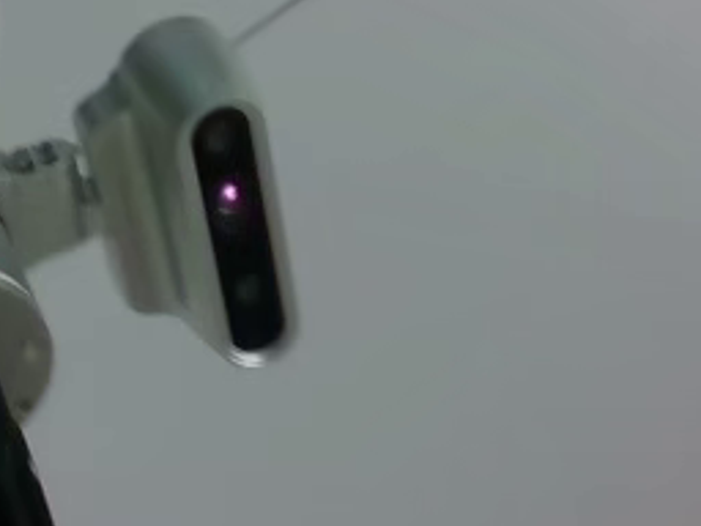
So how much further back is the point at x=653, y=376 than the point at x=236, y=209, then, in cm? -> 50.3
I'd like the distance from the camera to the point at x=206, y=373. [cm] -> 88.0
Less than 40 centimetres between the lens and the point at x=642, y=184? Answer yes or no. -> No
The point at x=653, y=376 and the point at x=160, y=346: distance, in cm? -> 26.6
The point at x=236, y=209 and the point at x=549, y=179: distance, in cm? -> 48.9
Of the point at x=113, y=226 and the point at x=160, y=346, which has the smaller depth? -> point at x=113, y=226
